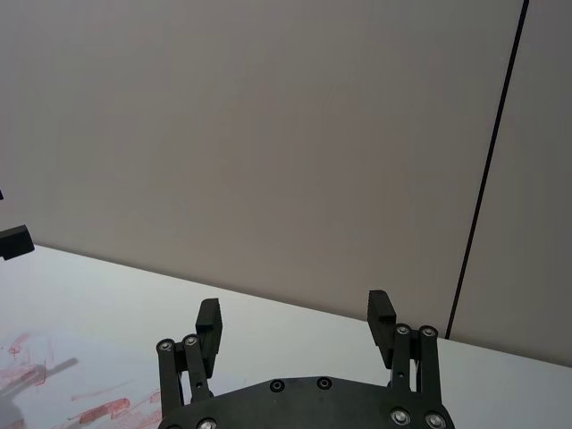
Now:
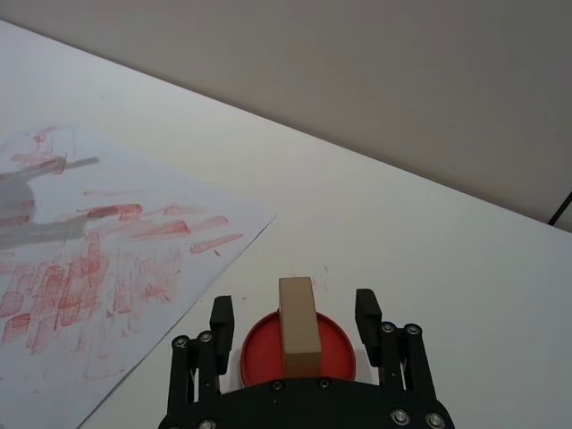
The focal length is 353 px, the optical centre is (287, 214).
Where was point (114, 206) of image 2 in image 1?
[103, 406]
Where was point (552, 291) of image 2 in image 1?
[457, 396]
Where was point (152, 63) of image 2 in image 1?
[108, 251]
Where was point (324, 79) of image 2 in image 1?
[260, 255]
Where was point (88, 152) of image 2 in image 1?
[66, 354]
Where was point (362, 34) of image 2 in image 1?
[283, 224]
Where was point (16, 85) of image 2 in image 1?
out of view
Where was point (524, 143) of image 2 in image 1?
[410, 283]
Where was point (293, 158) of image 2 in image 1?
[247, 323]
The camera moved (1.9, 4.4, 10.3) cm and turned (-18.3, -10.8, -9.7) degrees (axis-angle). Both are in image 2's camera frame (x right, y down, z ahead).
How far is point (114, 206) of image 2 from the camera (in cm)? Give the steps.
Match in image 1: (103, 406)
Lens distortion: small
Without the rotation = (103, 406) rotated by (18.3, 10.8, 9.7) degrees = (178, 247)
Disparity in x = 178 - 114 = 64 px
Pixels from centre = 178 - 287 = -109 px
Depth = (focal length * move right - pixels from centre * move ahead) / disparity = (353 * 1.9 - (-109) * 10.3) / 64 = (670.7 - (-1122.7)) / 64 = 1793.4 / 64 = 28.0 cm
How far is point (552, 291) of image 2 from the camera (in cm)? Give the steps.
Match in image 1: (457, 396)
Lens distortion: small
Without the rotation = (457, 396) rotated by (18.3, 10.8, 9.7) degrees = (496, 311)
Disparity in x = 496 - 552 = -56 px
Pixels from centre = 496 - 287 = 209 px
Depth = (focal length * move right - pixels from centre * move ahead) / disparity = (353 * 1.9 - 209 * 10.3) / (-56) = (670.7 - 2152.7) / (-56) = -1482 / (-56) = 26.5 cm
